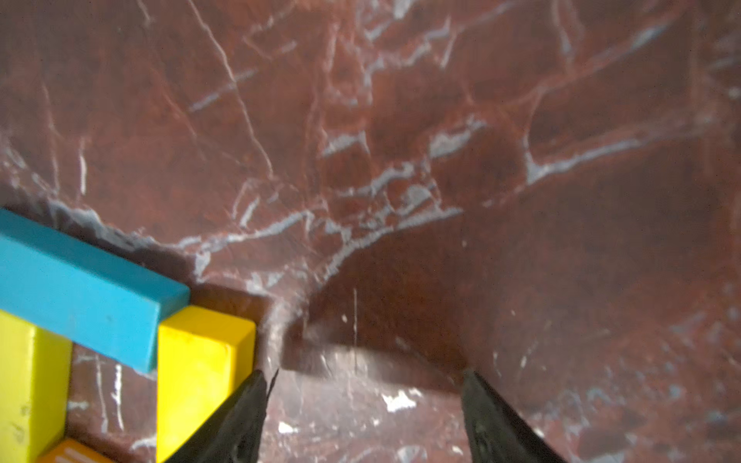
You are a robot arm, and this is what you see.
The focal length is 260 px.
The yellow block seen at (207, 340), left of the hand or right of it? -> left
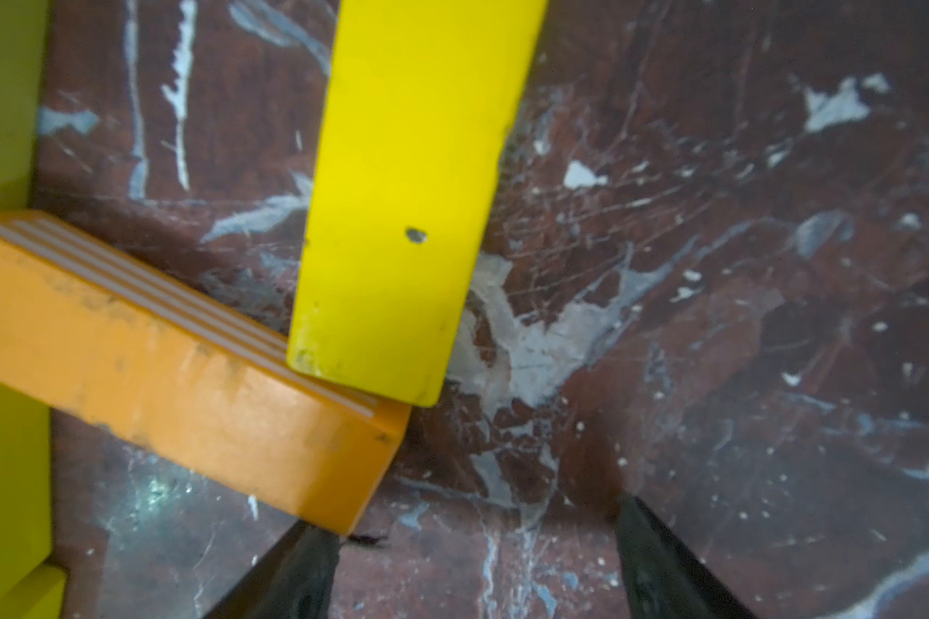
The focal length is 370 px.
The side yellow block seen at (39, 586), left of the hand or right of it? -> left
